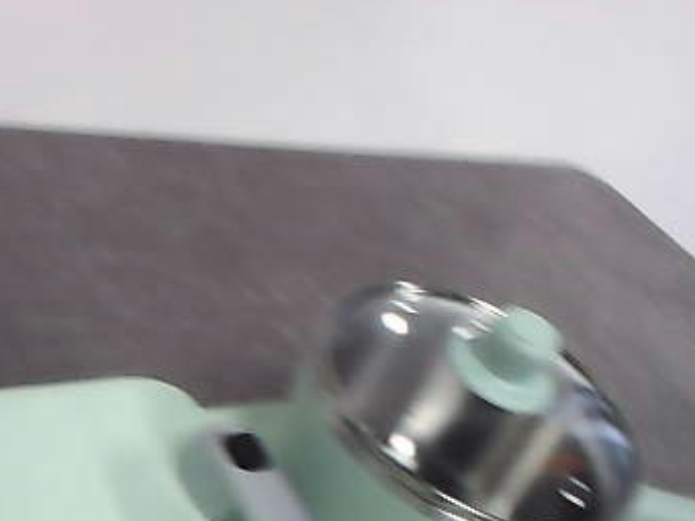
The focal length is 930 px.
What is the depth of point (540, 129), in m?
1.065
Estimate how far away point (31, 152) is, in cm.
71.7
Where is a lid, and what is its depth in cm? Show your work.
Pixel: (454, 393)
Edge pixels: (330, 330), (630, 492)
Size in pixels = sqrt((630 - 330)**2 + (492 - 330)**2) = 341 px
True size ~ 14.8 cm
Distance = focal length * true size / size in pixels = 930 * 14.8 / 341 = 40.4 cm
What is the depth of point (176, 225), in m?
0.713
